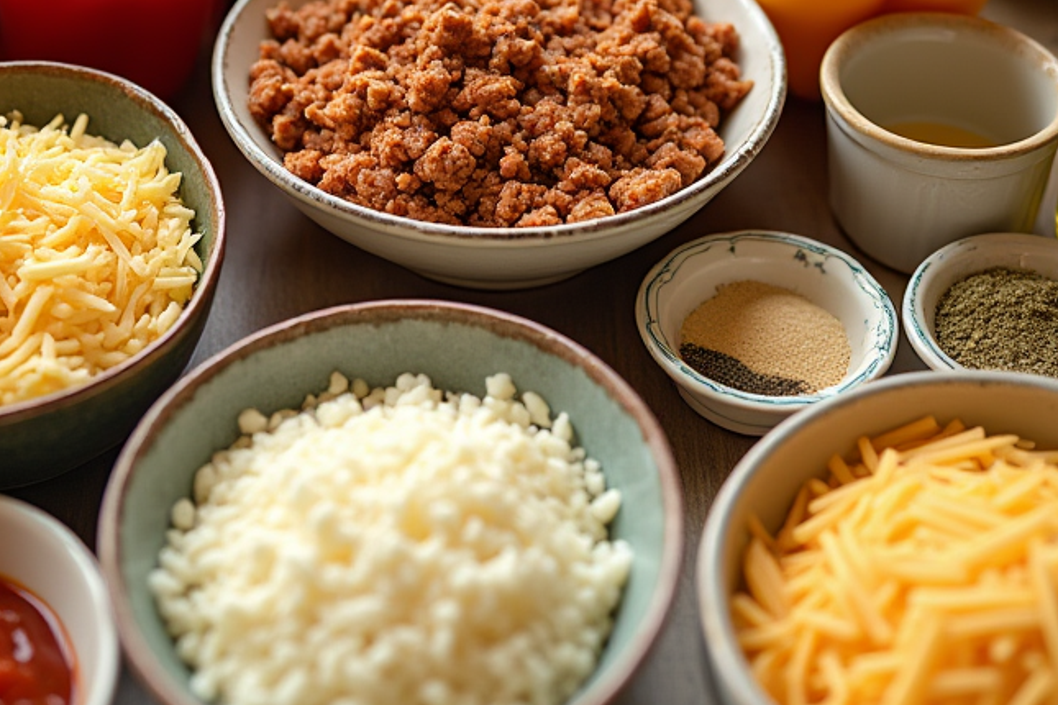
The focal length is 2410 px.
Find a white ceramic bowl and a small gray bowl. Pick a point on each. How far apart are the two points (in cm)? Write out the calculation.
White ceramic bowl: pixel (469, 243), depth ≈ 66.0 cm
Small gray bowl: pixel (451, 368), depth ≈ 64.3 cm
Gap across the image ≈ 3.3 cm
Depth gap = 66.0 − 64.3 = 1.7 cm
Distance = √(gap across the image² + depth gap²) = √(3.3² + 1.7²) = 3.7 cm
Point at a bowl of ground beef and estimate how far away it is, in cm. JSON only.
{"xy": [501, 87], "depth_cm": 69.3}
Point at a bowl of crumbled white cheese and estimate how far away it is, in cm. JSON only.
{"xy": [392, 553], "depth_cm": 57.6}
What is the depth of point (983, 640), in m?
0.571
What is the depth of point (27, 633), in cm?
60.3
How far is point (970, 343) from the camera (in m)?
0.672
